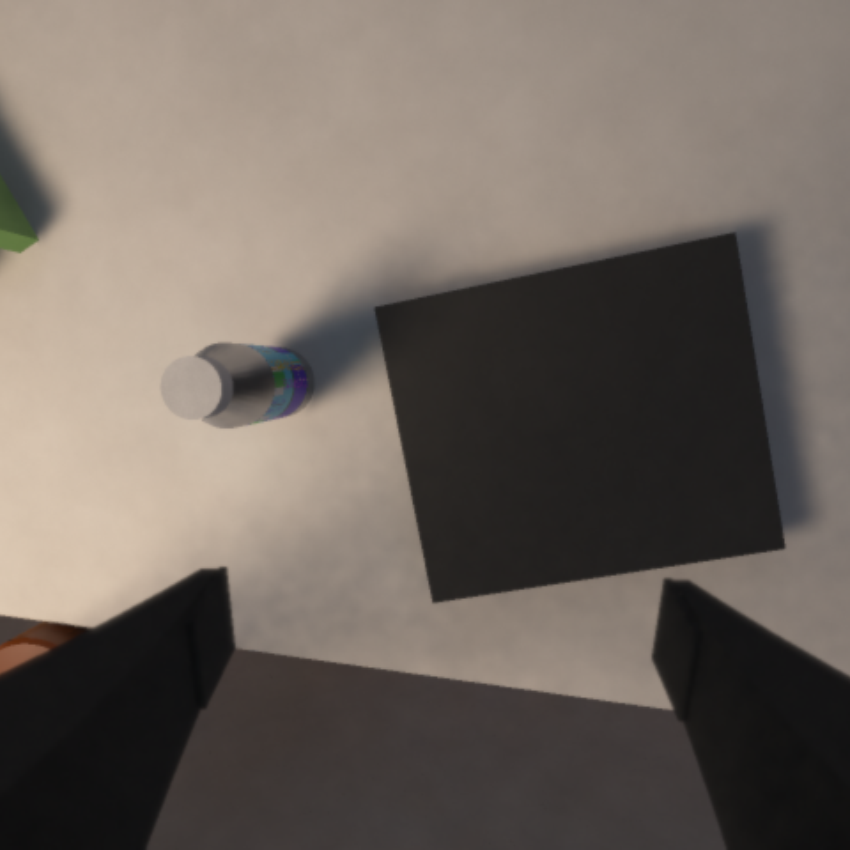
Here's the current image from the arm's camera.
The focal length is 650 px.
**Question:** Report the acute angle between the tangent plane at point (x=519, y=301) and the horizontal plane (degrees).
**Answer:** 0 degrees

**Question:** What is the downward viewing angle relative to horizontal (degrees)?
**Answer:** 81 degrees

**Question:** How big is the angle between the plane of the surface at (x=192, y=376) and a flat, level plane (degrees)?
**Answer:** 0 degrees

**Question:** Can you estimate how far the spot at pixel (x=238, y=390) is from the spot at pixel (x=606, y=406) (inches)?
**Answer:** 8 inches

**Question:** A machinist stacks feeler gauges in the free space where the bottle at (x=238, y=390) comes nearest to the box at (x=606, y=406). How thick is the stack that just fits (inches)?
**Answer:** 2 inches

